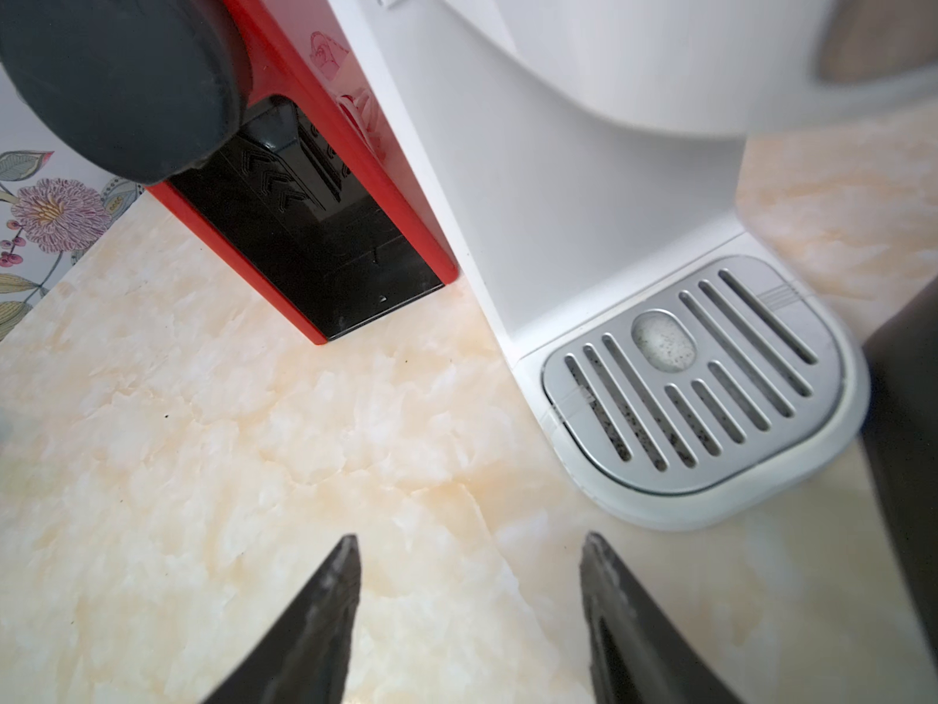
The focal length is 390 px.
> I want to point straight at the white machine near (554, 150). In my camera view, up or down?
Up, as the camera sees it.
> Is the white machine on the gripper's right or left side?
The white machine? right.
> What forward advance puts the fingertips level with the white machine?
Around 7.0 centimetres forward.
